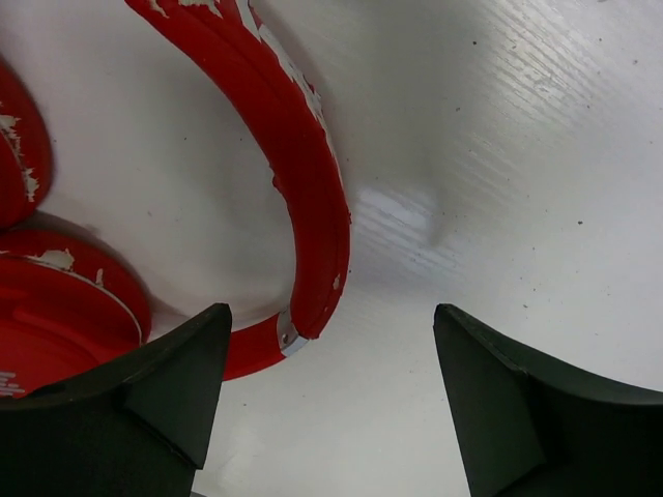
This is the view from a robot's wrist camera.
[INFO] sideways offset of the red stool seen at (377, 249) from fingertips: Can't see any red stool.
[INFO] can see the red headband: Yes.
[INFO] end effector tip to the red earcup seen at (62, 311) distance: 10.3 cm.
